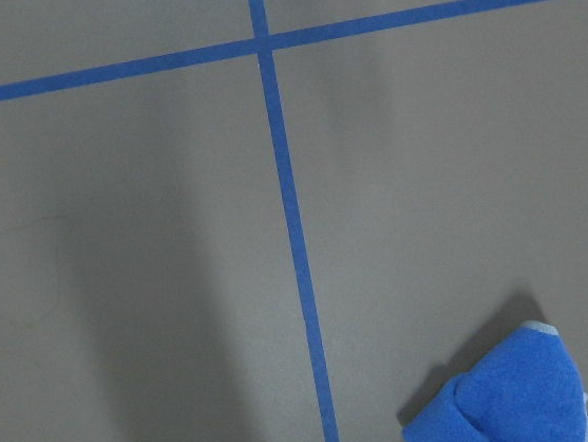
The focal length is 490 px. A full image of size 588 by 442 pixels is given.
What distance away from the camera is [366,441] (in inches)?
14.07

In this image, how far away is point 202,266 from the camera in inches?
13.39

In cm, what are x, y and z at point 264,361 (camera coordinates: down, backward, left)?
(9.9, -34.9, 2.1)

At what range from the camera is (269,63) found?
32.6 centimetres

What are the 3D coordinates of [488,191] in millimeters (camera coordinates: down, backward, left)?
(-20, -340, -134)

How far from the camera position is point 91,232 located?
335 mm

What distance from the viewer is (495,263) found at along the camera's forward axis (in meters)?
0.35

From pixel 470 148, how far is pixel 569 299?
128 mm

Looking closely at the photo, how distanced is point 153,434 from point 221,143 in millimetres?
213

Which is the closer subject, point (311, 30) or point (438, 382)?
point (311, 30)

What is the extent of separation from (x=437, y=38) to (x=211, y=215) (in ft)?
0.64

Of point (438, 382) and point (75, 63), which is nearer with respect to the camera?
point (75, 63)

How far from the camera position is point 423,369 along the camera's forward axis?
35.3 centimetres

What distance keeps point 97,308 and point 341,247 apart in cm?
17.6

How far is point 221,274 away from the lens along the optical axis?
34.1 centimetres

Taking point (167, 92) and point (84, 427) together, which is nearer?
point (167, 92)

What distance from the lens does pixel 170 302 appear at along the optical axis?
0.34 m

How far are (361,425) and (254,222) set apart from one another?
0.540 feet

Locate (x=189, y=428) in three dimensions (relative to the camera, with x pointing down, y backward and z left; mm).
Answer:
(149, -352, 75)

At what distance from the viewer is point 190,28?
322mm

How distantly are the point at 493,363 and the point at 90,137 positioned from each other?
1.010ft
